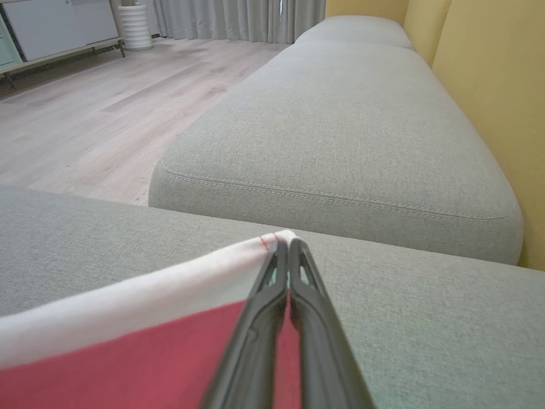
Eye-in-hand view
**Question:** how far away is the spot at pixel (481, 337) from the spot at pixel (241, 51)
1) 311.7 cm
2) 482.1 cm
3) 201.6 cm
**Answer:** 1) 311.7 cm

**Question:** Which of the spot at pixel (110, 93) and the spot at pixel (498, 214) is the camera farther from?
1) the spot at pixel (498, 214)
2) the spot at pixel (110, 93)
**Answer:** 2) the spot at pixel (110, 93)

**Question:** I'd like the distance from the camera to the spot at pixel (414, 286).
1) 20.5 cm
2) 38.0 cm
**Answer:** 1) 20.5 cm

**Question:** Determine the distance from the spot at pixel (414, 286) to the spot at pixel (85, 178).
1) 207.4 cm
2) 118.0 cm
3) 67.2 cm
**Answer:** 2) 118.0 cm

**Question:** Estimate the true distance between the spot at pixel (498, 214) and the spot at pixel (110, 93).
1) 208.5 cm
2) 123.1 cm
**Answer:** 1) 208.5 cm

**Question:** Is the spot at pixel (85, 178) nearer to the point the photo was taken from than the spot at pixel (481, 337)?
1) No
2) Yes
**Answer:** 1) No

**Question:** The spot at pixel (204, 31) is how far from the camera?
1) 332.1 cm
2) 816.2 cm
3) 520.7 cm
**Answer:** 1) 332.1 cm

